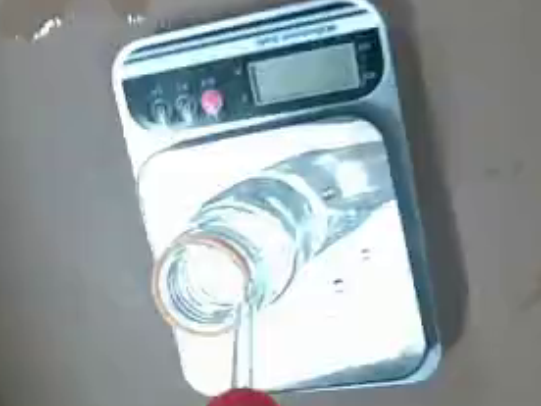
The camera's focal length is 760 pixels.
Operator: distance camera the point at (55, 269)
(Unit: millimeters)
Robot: About 469mm.
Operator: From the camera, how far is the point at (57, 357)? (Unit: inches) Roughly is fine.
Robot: About 19in.
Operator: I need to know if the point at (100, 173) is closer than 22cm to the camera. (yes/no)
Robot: No.
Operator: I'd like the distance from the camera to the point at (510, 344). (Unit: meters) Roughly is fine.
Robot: About 0.41m.
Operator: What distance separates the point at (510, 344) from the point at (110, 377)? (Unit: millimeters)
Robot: About 243mm.
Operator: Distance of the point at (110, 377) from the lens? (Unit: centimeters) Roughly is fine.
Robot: About 48cm.
